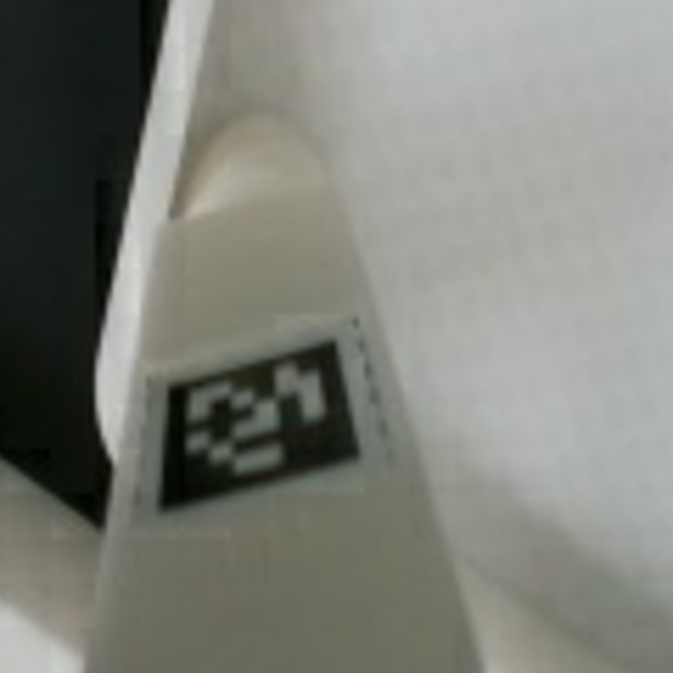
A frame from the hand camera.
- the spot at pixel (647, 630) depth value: 7.9 inches
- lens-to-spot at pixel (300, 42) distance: 6.8 inches
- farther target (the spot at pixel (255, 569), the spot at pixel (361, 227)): the spot at pixel (361, 227)
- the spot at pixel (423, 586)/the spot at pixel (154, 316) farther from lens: the spot at pixel (154, 316)
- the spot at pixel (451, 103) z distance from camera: 7.0 inches
